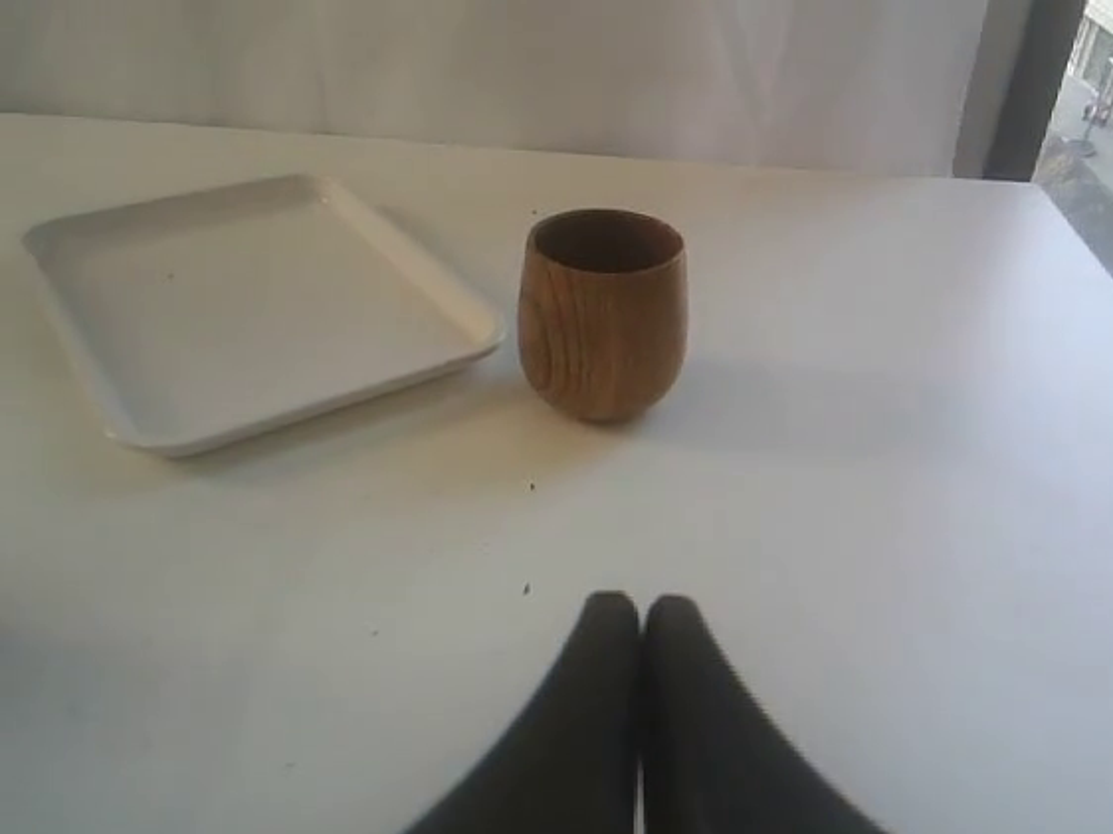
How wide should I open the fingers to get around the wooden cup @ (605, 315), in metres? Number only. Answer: 0.073
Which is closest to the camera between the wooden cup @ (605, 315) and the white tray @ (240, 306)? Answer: wooden cup
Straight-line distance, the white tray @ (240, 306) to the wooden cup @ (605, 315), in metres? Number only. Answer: 0.217
